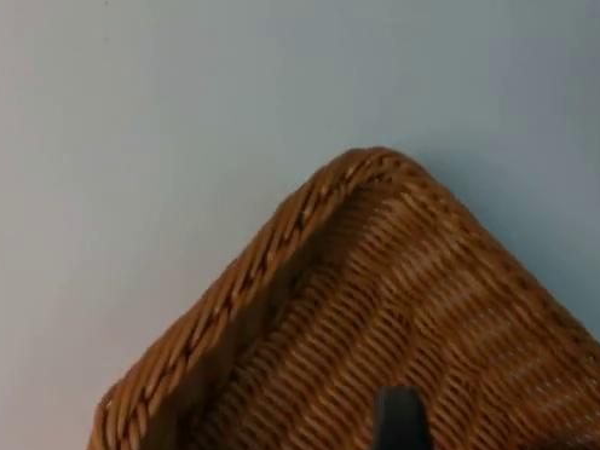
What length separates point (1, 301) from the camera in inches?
12.27

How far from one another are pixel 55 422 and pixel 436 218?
0.609 ft

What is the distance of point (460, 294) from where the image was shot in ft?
1.16

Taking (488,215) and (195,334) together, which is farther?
(488,215)

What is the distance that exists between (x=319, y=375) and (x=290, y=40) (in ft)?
0.61

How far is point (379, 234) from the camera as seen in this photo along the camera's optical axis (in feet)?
1.17

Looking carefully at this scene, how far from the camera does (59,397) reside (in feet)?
1.01

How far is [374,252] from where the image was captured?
360mm

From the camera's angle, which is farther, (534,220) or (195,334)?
(534,220)

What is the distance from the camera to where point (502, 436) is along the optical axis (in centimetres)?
36.3

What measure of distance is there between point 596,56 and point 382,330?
0.28m

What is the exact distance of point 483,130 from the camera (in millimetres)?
448

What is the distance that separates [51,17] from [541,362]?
28.6 cm

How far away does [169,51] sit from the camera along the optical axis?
38.2 cm

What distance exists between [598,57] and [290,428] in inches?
13.53

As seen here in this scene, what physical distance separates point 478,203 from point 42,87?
9.50 inches

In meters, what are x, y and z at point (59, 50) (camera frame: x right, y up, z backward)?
(-0.114, 0.083, -0.359)

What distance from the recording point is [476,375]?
1.202ft

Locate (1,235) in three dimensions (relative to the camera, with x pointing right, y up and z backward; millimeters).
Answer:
(-126, -4, -321)

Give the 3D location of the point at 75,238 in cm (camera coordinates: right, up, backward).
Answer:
(-9.9, -0.6, -33.2)
